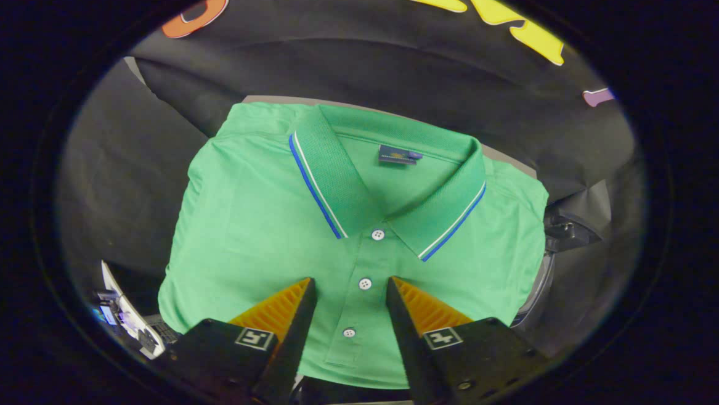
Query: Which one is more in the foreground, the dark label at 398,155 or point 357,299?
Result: point 357,299
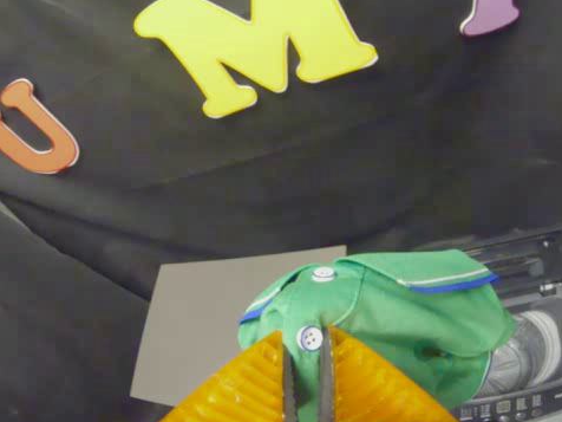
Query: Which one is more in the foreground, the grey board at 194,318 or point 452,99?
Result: the grey board at 194,318
